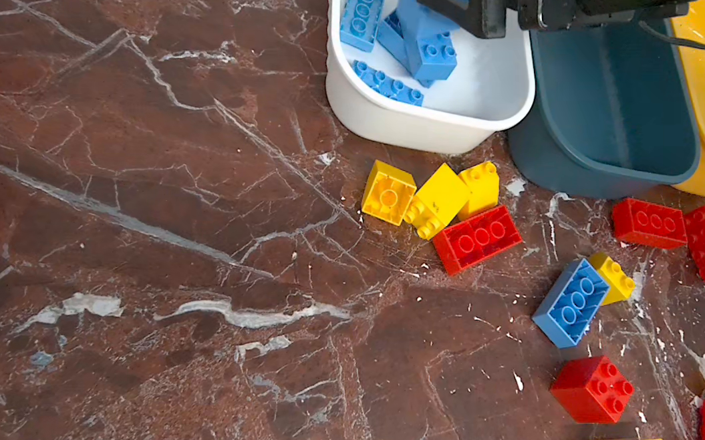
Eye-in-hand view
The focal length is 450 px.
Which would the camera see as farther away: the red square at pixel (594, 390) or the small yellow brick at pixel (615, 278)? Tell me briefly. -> the small yellow brick
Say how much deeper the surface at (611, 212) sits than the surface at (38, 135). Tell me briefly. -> Around 12.6 centimeters deeper.
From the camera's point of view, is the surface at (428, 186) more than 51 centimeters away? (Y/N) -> N.
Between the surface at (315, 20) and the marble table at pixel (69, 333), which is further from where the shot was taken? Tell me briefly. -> Looks like the surface at (315, 20).
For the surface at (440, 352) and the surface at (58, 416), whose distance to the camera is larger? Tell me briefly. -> The surface at (440, 352), by depth.
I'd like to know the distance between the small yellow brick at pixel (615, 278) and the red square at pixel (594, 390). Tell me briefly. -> They're about 9.8 centimeters apart.
